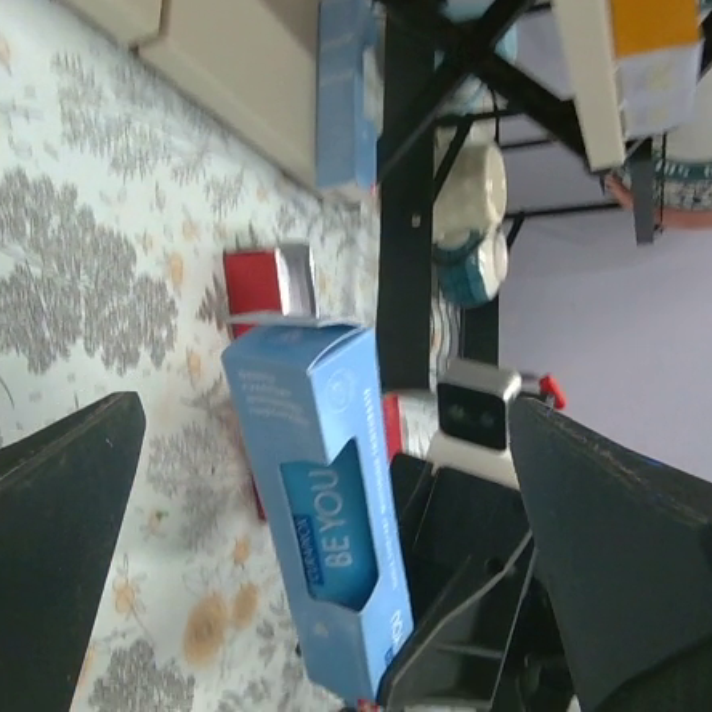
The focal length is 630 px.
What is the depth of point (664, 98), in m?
0.361
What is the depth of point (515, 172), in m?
0.826
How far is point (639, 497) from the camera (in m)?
0.087
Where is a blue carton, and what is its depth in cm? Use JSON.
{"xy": [303, 382], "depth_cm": 18.4}
